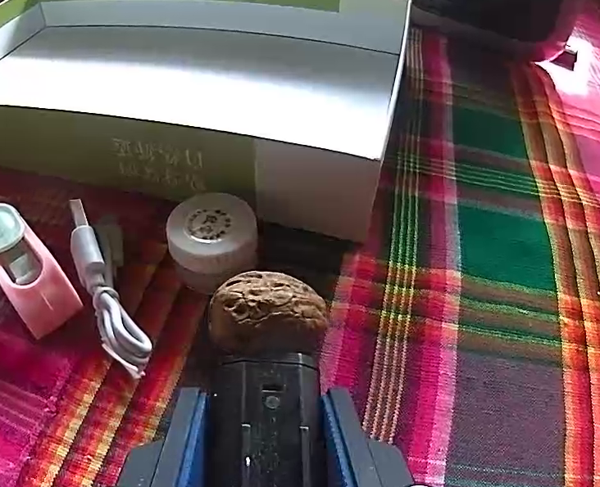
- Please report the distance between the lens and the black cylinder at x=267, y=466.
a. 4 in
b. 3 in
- a
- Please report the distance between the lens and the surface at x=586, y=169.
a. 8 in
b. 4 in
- a
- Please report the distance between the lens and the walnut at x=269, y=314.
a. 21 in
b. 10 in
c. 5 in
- c
